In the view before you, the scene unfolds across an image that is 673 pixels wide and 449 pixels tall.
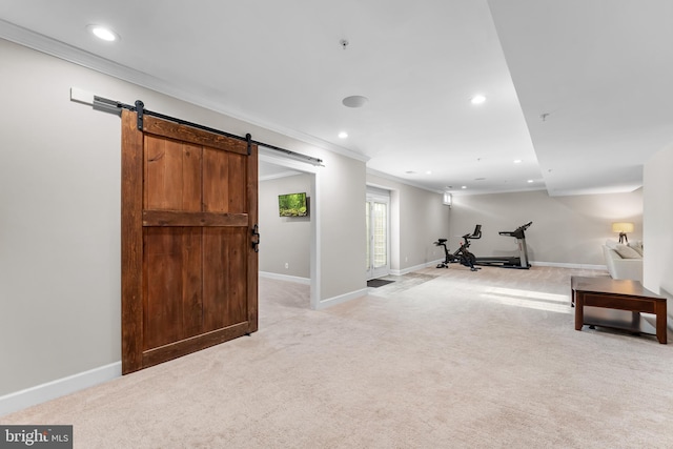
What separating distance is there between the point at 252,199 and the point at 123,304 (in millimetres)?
1574

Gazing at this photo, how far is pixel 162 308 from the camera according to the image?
2.69 m

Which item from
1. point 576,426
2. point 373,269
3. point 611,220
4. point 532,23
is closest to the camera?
point 532,23

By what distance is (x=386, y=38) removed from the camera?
79.7 inches

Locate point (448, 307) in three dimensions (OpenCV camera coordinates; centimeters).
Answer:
(169, 125, 453)

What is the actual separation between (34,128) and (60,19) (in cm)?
75

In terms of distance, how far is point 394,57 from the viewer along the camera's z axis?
2.26 meters

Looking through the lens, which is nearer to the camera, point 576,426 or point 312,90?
point 576,426

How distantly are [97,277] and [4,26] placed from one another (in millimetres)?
1754

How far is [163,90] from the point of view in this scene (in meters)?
2.72

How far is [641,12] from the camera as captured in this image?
143 centimetres

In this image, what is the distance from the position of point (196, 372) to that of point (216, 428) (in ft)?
2.72

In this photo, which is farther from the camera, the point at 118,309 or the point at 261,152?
the point at 261,152

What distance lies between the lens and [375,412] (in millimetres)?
1943

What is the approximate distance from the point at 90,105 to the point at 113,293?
149 cm

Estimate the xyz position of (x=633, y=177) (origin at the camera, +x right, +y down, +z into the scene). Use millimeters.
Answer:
(6171, -983, 6227)

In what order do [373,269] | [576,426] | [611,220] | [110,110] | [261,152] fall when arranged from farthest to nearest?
[611,220] > [373,269] > [261,152] > [110,110] > [576,426]

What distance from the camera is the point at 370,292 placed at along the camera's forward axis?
5.60m

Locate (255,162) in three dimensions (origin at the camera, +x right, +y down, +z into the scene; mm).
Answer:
(-945, -719, 3475)

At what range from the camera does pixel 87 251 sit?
7.55ft

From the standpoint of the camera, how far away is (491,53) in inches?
86.2

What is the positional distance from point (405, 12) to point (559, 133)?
2588 millimetres
